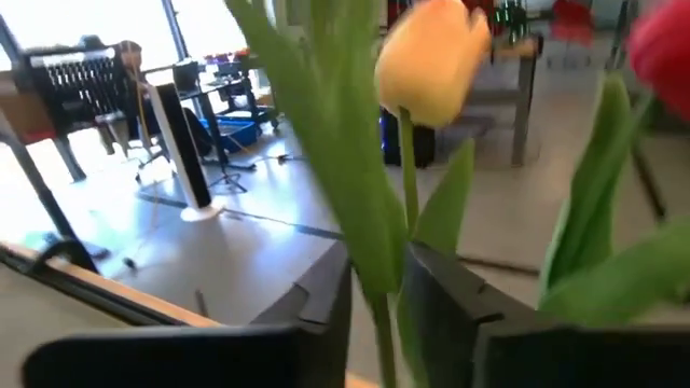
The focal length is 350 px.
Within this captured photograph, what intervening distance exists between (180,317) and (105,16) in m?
3.702

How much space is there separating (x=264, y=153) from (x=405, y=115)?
3657 mm

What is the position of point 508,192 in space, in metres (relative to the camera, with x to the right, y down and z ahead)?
(1.082, -0.017, 2.415)

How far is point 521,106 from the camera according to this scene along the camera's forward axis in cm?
270.5

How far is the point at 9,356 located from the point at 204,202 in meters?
2.309

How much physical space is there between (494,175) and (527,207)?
524 mm

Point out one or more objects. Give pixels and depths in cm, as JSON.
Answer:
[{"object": "cream-yellow tulip", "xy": [432, 59], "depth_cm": 11.8}]

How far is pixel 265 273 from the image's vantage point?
1912mm

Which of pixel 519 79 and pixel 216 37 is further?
pixel 216 37

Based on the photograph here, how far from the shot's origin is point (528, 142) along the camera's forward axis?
3179 mm

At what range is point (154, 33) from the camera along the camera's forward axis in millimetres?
3441

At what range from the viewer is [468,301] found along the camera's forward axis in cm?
6.7

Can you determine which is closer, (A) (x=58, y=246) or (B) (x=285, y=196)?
(A) (x=58, y=246)

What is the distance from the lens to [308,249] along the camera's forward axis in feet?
6.788

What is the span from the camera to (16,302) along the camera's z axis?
0.487 meters

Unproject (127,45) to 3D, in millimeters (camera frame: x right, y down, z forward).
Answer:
(-1520, -1012, 2361)

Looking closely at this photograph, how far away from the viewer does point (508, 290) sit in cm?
160.0
